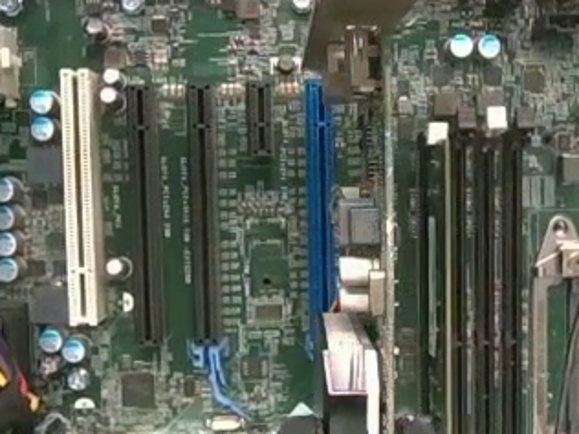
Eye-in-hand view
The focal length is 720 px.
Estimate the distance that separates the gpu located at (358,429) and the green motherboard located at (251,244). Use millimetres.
approx. 125 millimetres
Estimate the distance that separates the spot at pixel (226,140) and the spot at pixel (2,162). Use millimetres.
approx. 78 millimetres
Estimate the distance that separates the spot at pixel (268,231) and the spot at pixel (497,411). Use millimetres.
approx. 106 millimetres
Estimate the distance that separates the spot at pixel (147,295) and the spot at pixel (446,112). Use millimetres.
approx. 123 millimetres
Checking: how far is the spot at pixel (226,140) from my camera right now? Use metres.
approx. 0.255 metres
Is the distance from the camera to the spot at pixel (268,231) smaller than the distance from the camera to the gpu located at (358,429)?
nope
